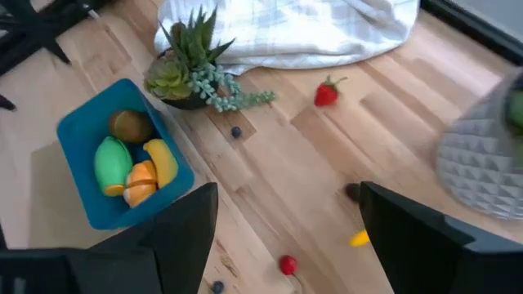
the spiky green plant axial distance ahead of gripper	27 cm.
the red berry separation from fingertips	24 cm.
the spiky green plant L/R of the fingertips	Left.
the strawberry L/R of the fingertips	Right.
fingertip approach offset of the strawberry	27 cm.
